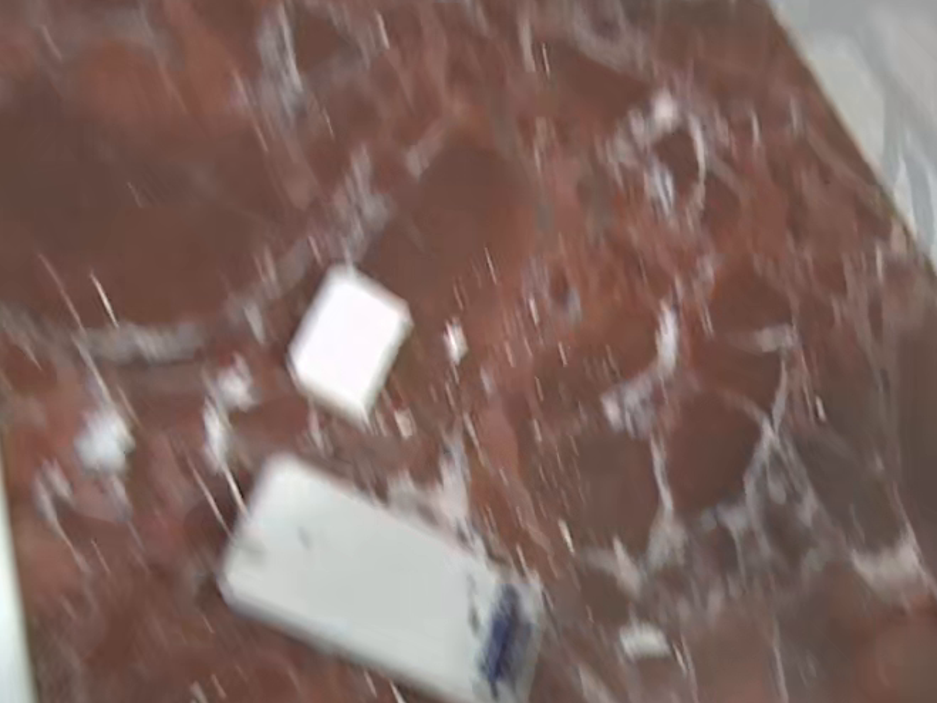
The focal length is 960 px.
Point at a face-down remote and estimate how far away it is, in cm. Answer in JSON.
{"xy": [383, 589], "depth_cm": 37.0}
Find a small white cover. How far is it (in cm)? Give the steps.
Position in the image: (350, 340)
Edges: (318, 401), (377, 283)
Apparent size = √((377 - 318)² + (401 - 283)²) = 132 px
True size ≈ 6.0 cm
Distance = focal length · true size / apparent size = 960 · 6.0 / 132 = 43.6 cm
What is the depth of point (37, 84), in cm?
38.8
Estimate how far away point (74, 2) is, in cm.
40.9
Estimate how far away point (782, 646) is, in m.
0.494
